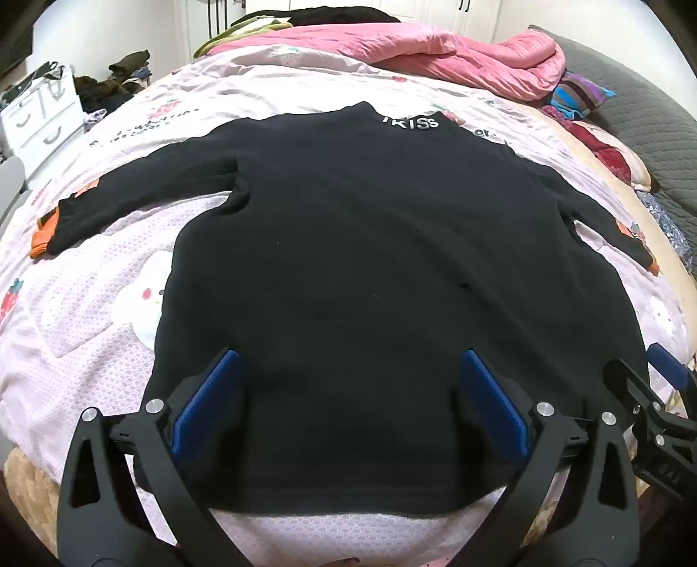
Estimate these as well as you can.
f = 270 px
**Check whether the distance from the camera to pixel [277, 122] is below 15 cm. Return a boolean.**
false

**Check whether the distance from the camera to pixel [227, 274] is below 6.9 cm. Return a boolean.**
false

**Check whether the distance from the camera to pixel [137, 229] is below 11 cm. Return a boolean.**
false

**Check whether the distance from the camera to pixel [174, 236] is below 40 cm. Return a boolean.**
true

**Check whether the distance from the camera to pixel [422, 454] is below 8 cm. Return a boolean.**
false

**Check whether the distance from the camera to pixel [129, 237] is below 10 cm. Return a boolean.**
false

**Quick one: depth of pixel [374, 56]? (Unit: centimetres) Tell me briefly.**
Estimated at 61.4 cm.

